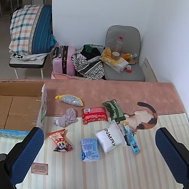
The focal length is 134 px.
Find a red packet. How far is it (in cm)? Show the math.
Pixel: (94, 114)
Edge pixels: (82, 117), (106, 113)
Apparent size = √((106 − 82)² + (117 − 113)²) = 24 px
True size ≈ 11.6 cm
Distance from the camera = focal length × true size ÷ apparent size = 134 × 11.6 ÷ 24 = 64.8 cm
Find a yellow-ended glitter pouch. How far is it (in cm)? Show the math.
Pixel: (71, 100)
Edge pixels: (57, 95), (83, 104)
Apparent size = √((83 − 57)² + (104 − 95)²) = 28 px
True size ≈ 13.5 cm
Distance from the camera = focal length × true size ÷ apparent size = 134 × 13.5 ÷ 28 = 64.6 cm
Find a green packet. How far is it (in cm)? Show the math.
Pixel: (114, 111)
Edge pixels: (108, 101), (120, 121)
Apparent size = √((120 − 108)² + (121 − 101)²) = 23 px
True size ≈ 11.5 cm
Distance from the camera = focal length × true size ÷ apparent size = 134 × 11.5 ÷ 23 = 67.0 cm
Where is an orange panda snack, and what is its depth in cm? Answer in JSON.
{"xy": [60, 141], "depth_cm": 49.1}
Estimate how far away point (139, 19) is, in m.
1.196
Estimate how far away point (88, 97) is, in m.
0.694
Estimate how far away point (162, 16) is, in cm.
93.0
